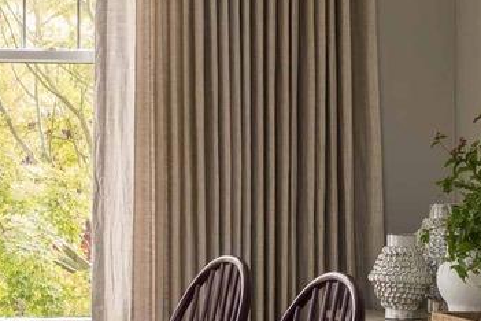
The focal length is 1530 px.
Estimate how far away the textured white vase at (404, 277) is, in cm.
462.5
